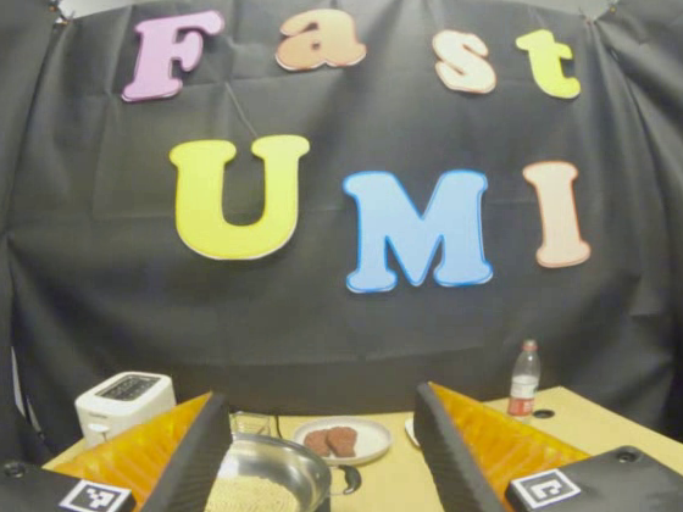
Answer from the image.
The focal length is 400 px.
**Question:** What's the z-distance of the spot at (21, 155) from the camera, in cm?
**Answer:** Around 66.7 centimetres.

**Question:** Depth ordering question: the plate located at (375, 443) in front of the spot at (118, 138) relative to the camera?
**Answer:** Yes.

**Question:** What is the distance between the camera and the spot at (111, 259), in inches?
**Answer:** Around 28.8 inches.

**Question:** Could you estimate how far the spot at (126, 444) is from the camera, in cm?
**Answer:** Around 8.8 centimetres.

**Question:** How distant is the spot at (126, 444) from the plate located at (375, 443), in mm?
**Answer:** Around 608 millimetres.

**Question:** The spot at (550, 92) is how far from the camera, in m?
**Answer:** Around 0.789 metres.

